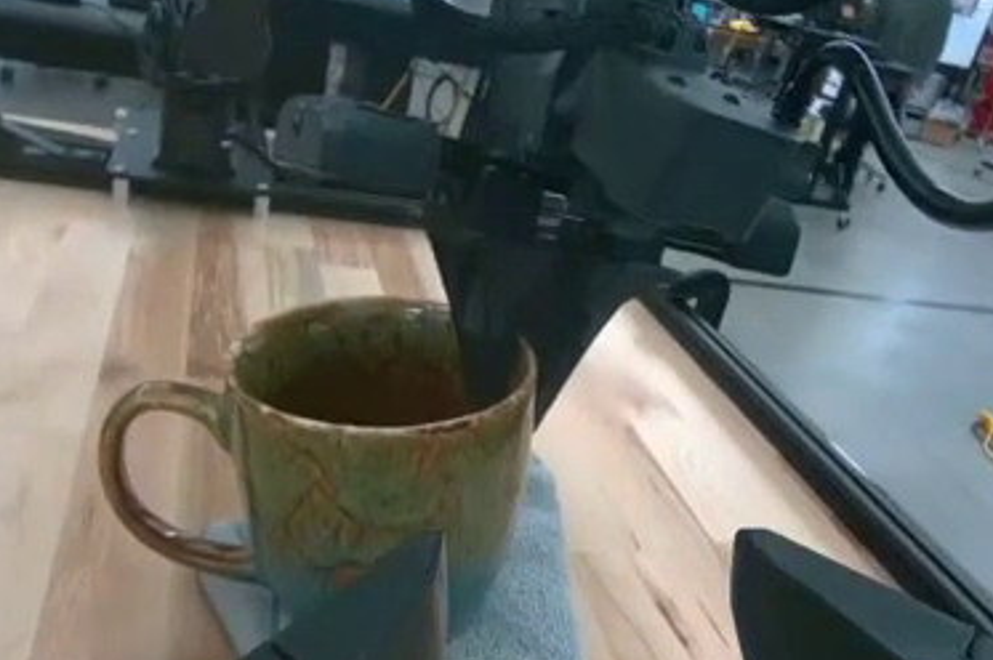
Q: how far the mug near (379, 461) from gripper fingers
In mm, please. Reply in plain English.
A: roughly 144 millimeters
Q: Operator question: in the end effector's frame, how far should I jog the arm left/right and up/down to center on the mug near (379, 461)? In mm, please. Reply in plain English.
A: The gripper should go 47 millimeters left and 44 millimeters down.
